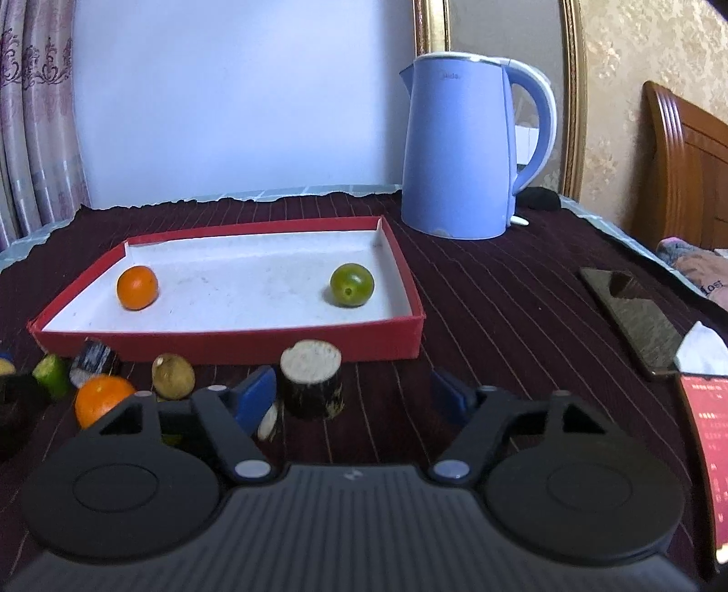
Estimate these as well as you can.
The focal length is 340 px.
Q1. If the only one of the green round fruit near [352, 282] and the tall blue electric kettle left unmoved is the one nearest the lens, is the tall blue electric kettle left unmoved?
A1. No.

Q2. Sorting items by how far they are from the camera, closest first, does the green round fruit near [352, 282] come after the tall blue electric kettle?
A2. No.

